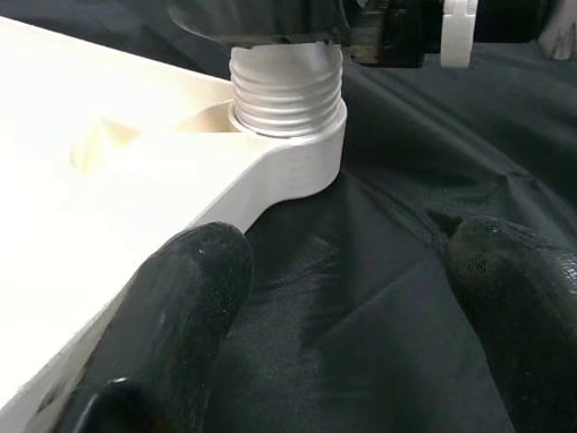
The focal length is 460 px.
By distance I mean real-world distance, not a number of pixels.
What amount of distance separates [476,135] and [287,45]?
134mm

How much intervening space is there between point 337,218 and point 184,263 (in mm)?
137

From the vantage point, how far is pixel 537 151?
0.23 m

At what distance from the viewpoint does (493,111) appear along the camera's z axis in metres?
0.26

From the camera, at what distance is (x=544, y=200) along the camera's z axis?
21.2 cm

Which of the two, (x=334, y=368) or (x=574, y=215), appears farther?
(x=574, y=215)

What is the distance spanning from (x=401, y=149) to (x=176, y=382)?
19.5cm

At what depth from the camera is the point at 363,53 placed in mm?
141

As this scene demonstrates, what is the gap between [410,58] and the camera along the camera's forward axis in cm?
14.0

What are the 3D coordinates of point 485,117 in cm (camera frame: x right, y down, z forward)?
(11.1, -5.6, 25.2)

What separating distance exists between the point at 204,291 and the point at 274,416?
0.292ft

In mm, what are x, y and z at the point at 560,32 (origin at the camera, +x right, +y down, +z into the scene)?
(78, -53, 126)

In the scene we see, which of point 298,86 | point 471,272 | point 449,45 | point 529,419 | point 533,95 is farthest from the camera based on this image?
point 533,95

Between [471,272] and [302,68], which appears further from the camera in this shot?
[302,68]

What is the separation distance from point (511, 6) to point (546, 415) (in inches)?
4.19

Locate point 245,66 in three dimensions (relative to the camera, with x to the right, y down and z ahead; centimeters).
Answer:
(-1.5, -5.5, 16.8)

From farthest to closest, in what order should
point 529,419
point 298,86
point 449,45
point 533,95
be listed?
point 533,95
point 298,86
point 449,45
point 529,419

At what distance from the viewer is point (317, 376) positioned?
155 millimetres

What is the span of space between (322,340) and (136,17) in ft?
0.86

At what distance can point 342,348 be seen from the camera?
0.532 ft

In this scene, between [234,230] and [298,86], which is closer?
[234,230]

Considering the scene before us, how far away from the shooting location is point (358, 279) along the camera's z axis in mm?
183

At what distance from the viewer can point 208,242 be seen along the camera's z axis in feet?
0.28
